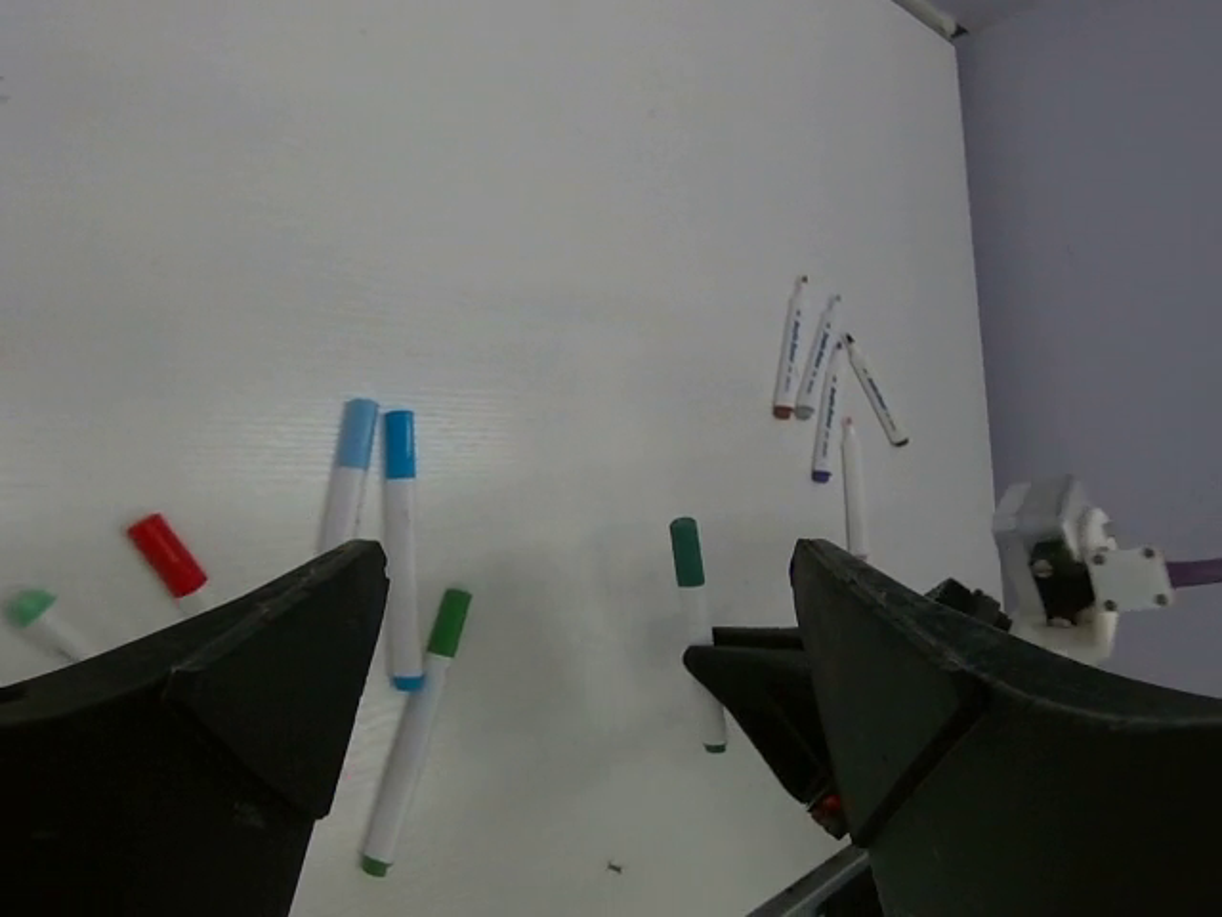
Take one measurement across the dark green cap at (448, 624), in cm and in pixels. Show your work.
True span ~ 2.9 cm
Edge pixels: (440, 654), (459, 589)
Span in the image = sqrt((459 - 440)**2 + (654 - 589)**2) = 68 px
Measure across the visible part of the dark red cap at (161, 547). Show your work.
True span ~ 3.1 cm
Edge pixels: (141, 520), (193, 591)
Span in the image = sqrt((193 - 141)**2 + (591 - 520)**2) = 88 px
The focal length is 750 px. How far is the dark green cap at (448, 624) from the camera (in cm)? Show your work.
Distance = focal length * true span / span in the image = 750 * 2.9 / 68 = 32.0 cm
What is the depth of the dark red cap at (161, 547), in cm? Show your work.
Distance = focal length * true span / span in the image = 750 * 3.1 / 88 = 26.4 cm
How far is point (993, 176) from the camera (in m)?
0.777
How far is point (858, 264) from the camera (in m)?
0.603
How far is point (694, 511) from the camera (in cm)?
45.5
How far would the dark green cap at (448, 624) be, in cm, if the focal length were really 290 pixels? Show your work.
Distance = focal length * true span / span in the image = 290 * 2.9 / 68 = 12.4 cm
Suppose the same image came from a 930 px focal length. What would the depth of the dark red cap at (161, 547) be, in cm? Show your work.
Distance = focal length * true span / span in the image = 930 * 3.1 / 88 = 32.8 cm
